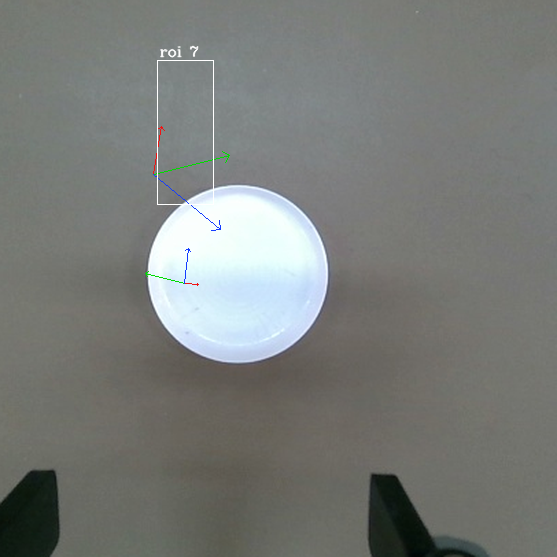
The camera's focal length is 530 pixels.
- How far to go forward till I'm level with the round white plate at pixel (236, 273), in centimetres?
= 40.2
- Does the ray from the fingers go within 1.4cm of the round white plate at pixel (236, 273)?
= Nope
